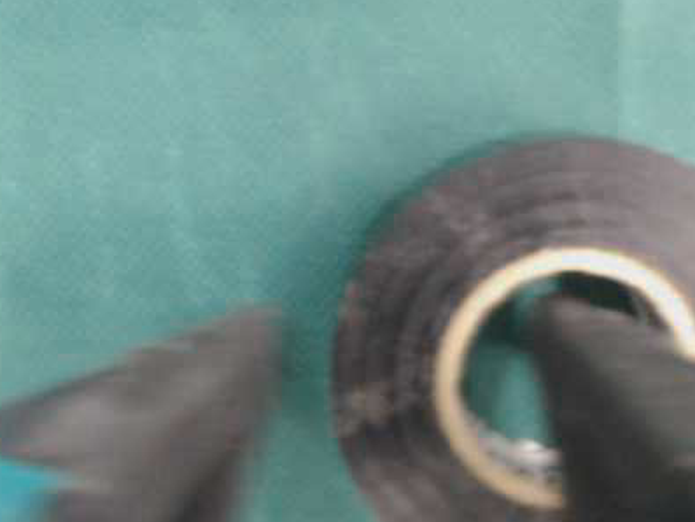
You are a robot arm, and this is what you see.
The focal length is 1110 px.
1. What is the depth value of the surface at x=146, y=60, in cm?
Somewhere near 16 centimeters.
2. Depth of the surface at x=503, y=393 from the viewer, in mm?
About 145 millimeters.
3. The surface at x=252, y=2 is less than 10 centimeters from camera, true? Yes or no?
No
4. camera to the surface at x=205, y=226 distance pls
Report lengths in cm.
Its depth is about 17 centimeters.
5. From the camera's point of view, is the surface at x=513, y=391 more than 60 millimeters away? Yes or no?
Yes
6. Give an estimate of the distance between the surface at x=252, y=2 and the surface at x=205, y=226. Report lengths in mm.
About 34 millimeters, straight-line.
